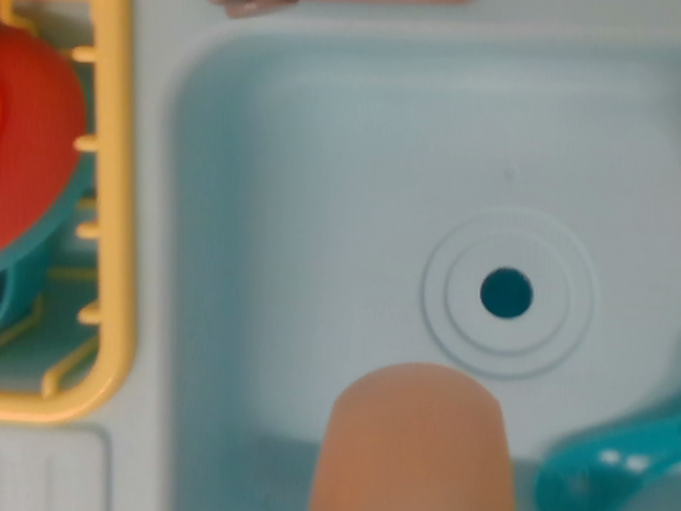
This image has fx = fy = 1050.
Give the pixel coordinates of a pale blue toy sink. x=281, y=179
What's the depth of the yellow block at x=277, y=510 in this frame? No yellow block visible
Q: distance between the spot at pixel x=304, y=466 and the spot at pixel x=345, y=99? 13.1 cm
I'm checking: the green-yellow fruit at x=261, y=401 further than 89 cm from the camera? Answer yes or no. Green-yellow fruit not visible
